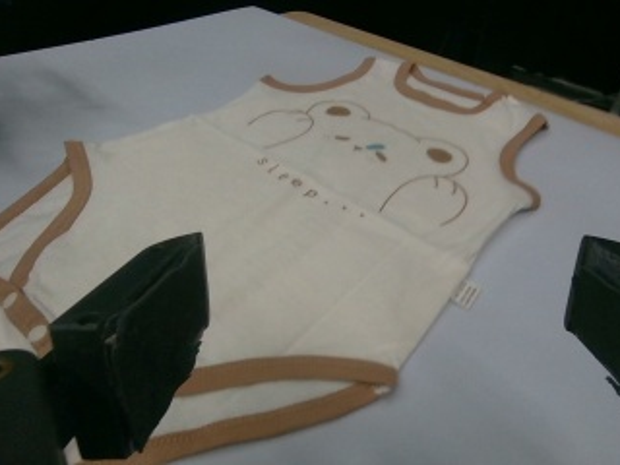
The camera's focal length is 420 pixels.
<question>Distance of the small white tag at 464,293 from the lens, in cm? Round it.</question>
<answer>23 centimetres</answer>
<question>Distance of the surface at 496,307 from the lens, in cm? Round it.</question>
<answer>22 centimetres</answer>
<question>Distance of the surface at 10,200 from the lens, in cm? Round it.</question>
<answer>30 centimetres</answer>
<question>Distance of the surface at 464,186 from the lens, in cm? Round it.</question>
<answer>31 centimetres</answer>
